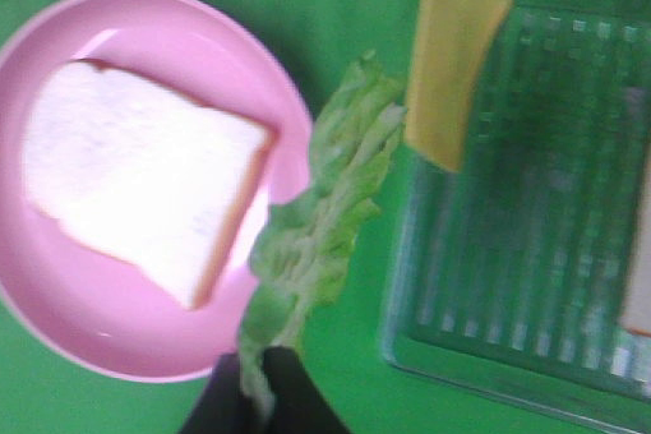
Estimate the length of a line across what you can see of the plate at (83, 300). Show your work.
True size ≈ 20.2 cm
Edge pixels: (49, 347), (200, 3)
Size in the image = √((200 − 49)² + (347 − 3)²) = 376 px
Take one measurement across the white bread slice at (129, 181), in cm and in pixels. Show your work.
True size ≈ 9.7 cm
Edge pixels: (100, 251), (168, 89)
Size in the image = √((168 − 100)² + (251 − 89)²) = 176 px
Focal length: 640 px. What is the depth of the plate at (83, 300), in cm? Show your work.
Distance from the camera = focal length × true size / size in the image = 640 × 20.2 / 376 = 34.4 cm
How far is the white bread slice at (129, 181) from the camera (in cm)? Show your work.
Distance from the camera = focal length × true size / size in the image = 640 × 9.7 / 176 = 35.3 cm
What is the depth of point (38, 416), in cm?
40.0
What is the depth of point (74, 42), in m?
0.36
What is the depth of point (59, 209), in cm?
36.0
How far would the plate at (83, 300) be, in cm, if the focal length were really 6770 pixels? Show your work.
Distance from the camera = focal length × true size / size in the image = 6770 × 20.2 / 376 = 363.7 cm
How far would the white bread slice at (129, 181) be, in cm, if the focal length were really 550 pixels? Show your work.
Distance from the camera = focal length × true size / size in the image = 550 × 9.7 / 176 = 30.3 cm
